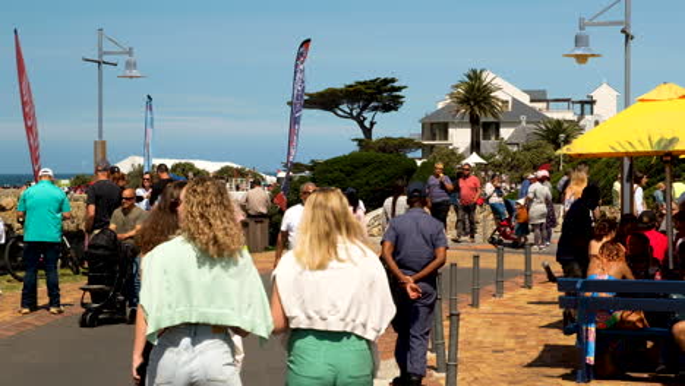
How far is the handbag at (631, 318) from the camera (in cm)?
966.4
